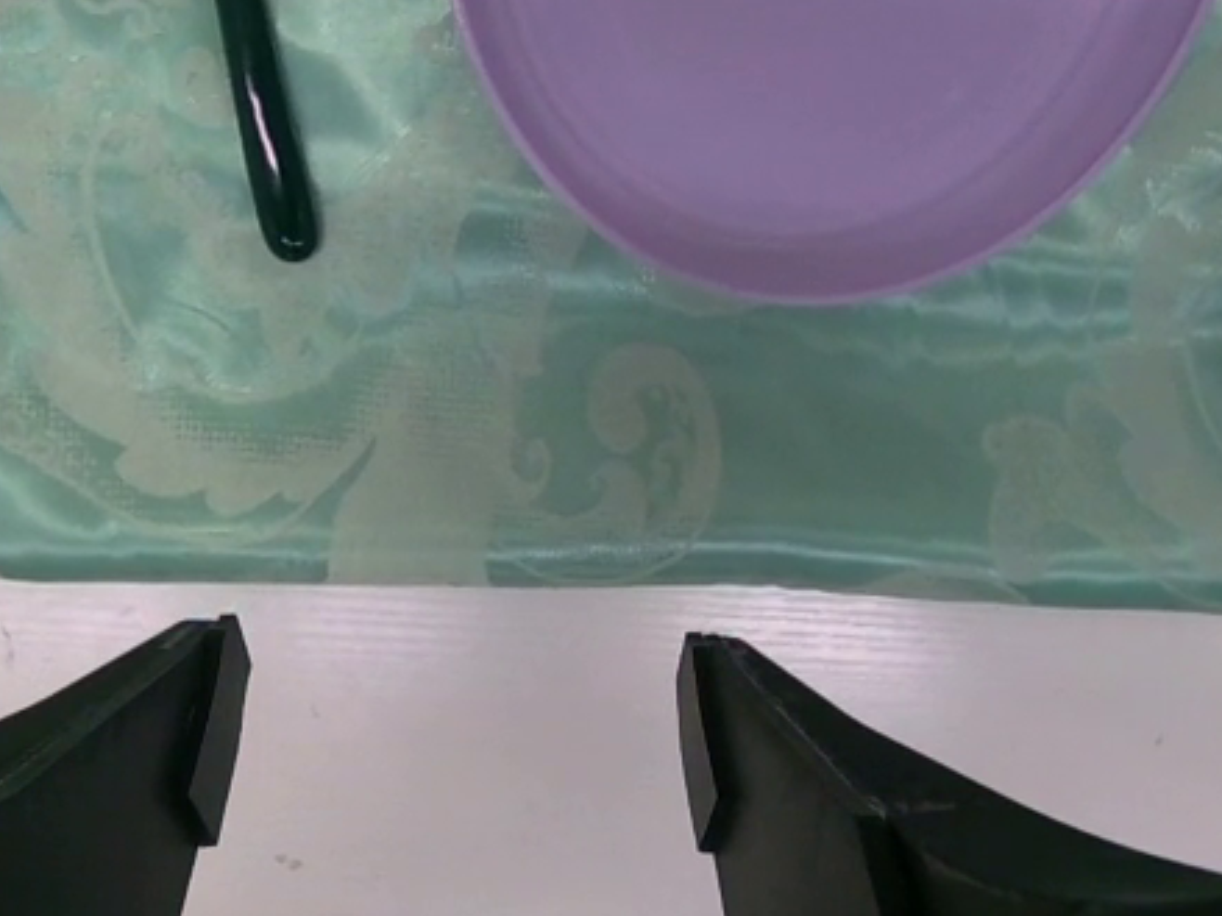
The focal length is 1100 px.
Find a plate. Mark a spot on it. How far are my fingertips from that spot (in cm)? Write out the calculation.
Where the fingertips would meet: at (453, 653), depth ≈ 14.9 cm
Plate: at (833, 76), depth ≈ 29.1 cm
Forward = object depth − fingertip depth = 29.1 − 14.9 = 14.2 cm
Right of the fingertips ≈ 9.6 cm
Down from the fingertips ≈ -13.8 cm
Distance = √(forward² + right² + down²) = √(14.2² + 9.6² + (-13.8)²) = 22.0 cm
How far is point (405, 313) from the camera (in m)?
0.306
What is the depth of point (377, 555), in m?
0.324
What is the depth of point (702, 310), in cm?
31.0
